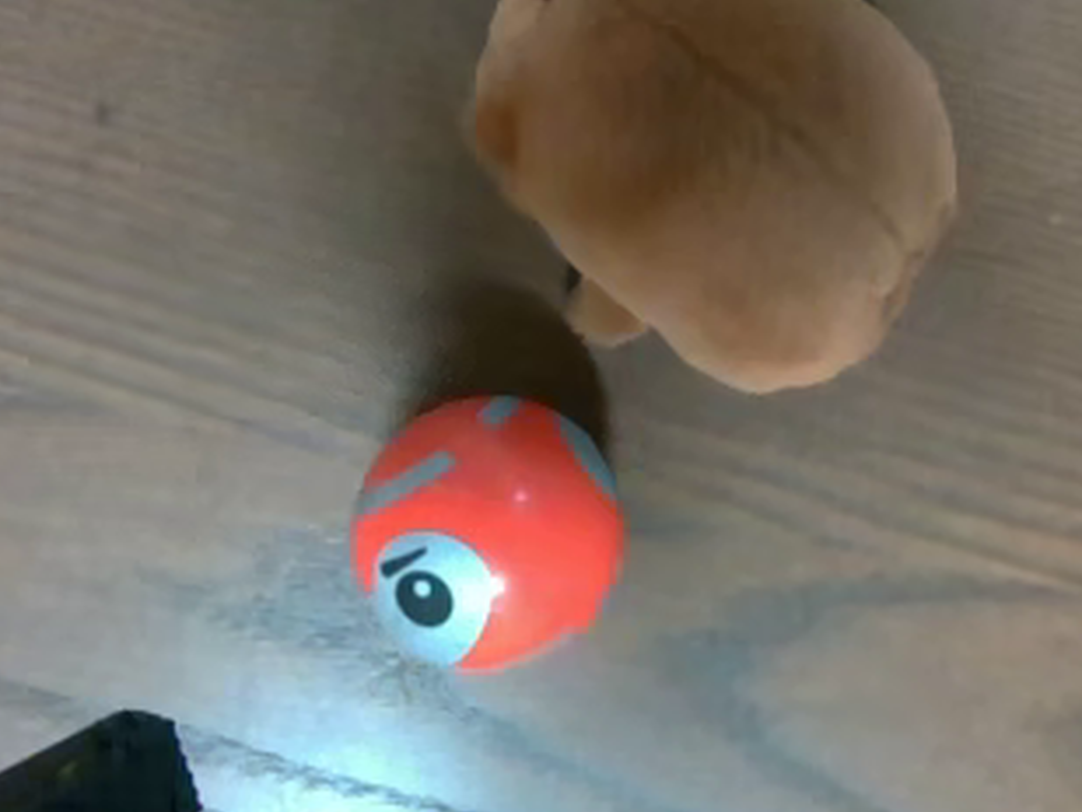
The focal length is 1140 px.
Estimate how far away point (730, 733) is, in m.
0.288
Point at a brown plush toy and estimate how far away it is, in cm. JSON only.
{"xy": [712, 124], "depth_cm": 21.6}
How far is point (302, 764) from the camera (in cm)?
27.0
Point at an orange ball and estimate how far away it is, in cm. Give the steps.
Pixel: (484, 526)
Opposite edges: (366, 590), (608, 470)
Size in the image = sqrt((608 - 366)^2 + (590 - 470)^2) = 270 px
True size: about 5.5 cm
Depth = focal length * true size / size in the image = 1140 * 5.5 / 270 = 23.2 cm
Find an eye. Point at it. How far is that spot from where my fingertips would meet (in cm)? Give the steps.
Where the fingertips would meet: pixel (697, 778), depth: about 9.5 cm
Eye: pixel (439, 586), depth: about 22.3 cm
Forward = object depth - fingertip depth = 22.3 - 9.5 = 12.8 cm
Right of the fingertips: about -5.2 cm
Down from the fingertips: about 0.8 cm
Distance = sqrt(forward^2 + right^2 + down^2) = sqrt(12.8^2 + (-5.2)^2 + 0.8^2) = 13.8 cm
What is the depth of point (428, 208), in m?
0.283
